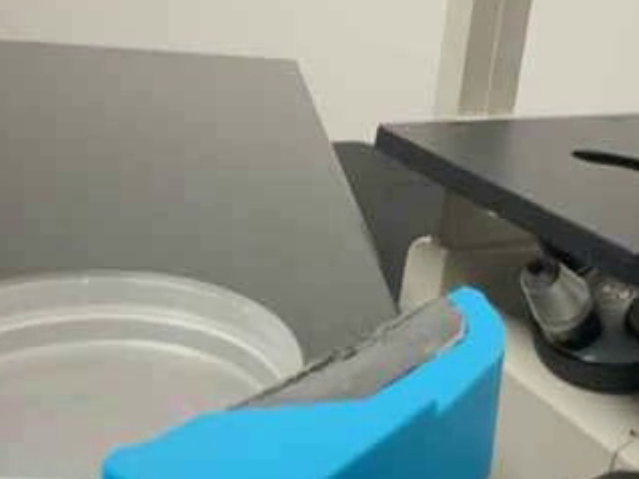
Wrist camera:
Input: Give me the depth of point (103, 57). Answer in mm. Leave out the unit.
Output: 610
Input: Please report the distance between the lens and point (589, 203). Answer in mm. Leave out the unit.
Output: 306
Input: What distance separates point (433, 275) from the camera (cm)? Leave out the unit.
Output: 41.9
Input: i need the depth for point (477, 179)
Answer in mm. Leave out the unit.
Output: 327
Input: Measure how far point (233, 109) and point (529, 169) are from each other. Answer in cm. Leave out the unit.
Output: 21.0
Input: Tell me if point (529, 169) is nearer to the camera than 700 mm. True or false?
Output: True
